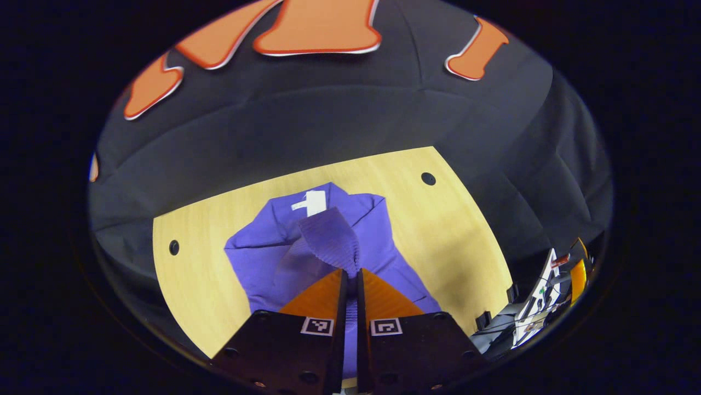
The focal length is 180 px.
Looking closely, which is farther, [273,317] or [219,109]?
[219,109]

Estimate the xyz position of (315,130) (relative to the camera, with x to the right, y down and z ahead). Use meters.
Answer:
(-0.075, -0.180, 0.353)

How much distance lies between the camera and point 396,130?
0.450m

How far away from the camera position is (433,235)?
44.3 centimetres

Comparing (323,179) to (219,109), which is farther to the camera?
(323,179)

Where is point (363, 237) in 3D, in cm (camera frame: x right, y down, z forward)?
(3.6, 9.9, 42.2)

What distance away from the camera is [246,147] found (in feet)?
1.019

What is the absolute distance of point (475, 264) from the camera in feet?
1.301

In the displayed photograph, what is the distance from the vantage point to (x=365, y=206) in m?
0.472

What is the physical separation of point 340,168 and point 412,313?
0.501 meters

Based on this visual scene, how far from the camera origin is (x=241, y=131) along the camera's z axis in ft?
0.861

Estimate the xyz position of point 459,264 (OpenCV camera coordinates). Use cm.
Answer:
(31.2, 19.9, 39.8)

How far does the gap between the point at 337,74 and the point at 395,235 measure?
1.401ft

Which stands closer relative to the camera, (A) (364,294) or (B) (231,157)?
(A) (364,294)

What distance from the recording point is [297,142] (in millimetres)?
373

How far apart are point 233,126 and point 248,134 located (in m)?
0.043

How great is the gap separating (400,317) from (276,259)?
1.260 ft

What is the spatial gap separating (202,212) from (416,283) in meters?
0.670

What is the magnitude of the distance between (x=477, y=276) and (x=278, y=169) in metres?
0.687

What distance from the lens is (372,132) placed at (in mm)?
430

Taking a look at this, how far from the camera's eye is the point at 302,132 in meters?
0.343

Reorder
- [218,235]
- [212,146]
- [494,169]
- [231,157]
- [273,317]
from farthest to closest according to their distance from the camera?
[494,169] → [218,235] → [231,157] → [212,146] → [273,317]

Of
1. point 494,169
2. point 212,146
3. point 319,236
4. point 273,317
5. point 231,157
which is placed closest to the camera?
point 273,317
